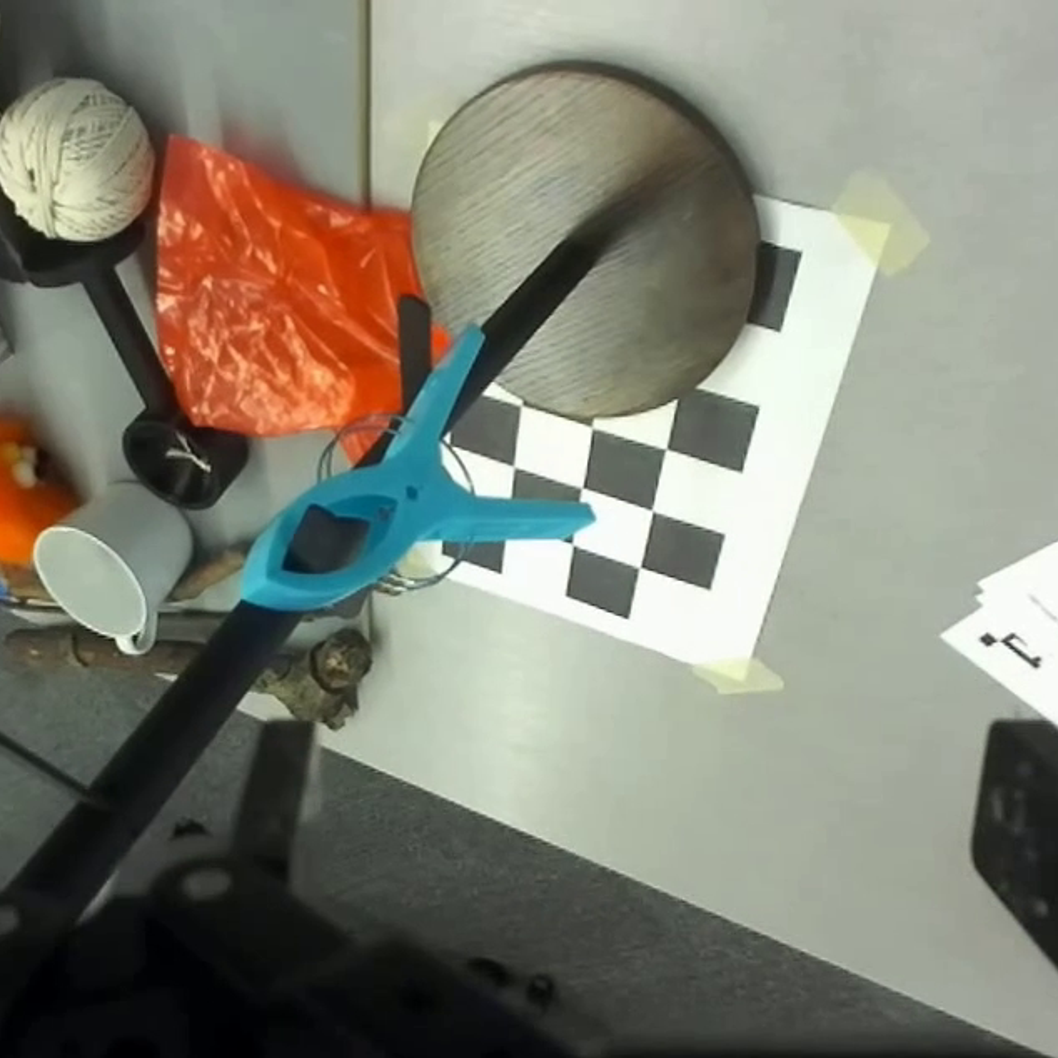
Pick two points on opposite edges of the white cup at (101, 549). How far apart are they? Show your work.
Real size ≈ 8.3 cm
Edge pixels: (61, 523), (169, 592)
Size in pixels = sqrt((169 - 61)^2 + (592 - 523)^2) = 128 px
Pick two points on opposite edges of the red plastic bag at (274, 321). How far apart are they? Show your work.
Real size ≈ 14.6 cm
Edge pixels: (255, 436), (298, 189)
Size in pixels = sqrt((298 - 255)^2 + (436 - 189)^2) = 251 px
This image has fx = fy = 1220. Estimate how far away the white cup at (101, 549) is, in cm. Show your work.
Distance = focal length * real size / size in pixels = 1220 * 8.3 / 128 = 79.1 cm
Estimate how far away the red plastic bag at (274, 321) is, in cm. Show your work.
Distance = focal length * real size / size in pixels = 1220 * 14.6 / 251 = 71.0 cm
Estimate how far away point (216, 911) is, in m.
0.111
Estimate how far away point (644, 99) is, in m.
0.521
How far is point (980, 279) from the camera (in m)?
0.518
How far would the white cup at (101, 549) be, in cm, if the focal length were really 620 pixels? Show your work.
Distance = focal length * real size / size in pixels = 620 * 8.3 / 128 = 40.2 cm
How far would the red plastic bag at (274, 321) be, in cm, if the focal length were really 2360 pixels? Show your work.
Distance = focal length * real size / size in pixels = 2360 * 14.6 / 251 = 137.3 cm
